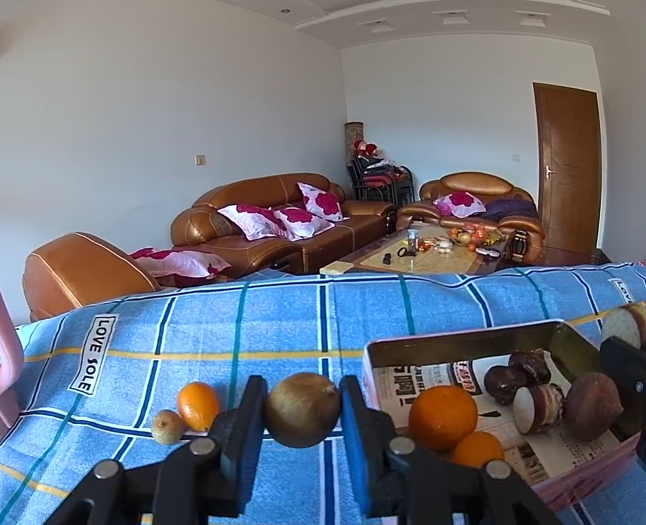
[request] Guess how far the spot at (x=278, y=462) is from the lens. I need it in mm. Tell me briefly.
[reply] Around 180 mm.
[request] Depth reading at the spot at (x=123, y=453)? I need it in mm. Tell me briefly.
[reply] The camera is 176 mm from the spot at (x=123, y=453).
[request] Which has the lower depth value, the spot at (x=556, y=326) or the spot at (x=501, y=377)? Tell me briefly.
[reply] That's the spot at (x=501, y=377).
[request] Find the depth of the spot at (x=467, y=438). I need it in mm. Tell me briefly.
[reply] Maybe 155 mm.
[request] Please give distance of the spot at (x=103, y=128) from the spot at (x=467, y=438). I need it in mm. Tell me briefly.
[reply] Close to 2515 mm.
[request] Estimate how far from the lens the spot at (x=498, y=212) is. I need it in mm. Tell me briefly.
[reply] It's roughly 2952 mm from the lens.
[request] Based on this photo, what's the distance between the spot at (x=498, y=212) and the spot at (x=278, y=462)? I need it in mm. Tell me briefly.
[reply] Best guess: 3398 mm.
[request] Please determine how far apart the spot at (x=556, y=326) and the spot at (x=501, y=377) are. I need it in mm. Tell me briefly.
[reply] That's roughly 95 mm.
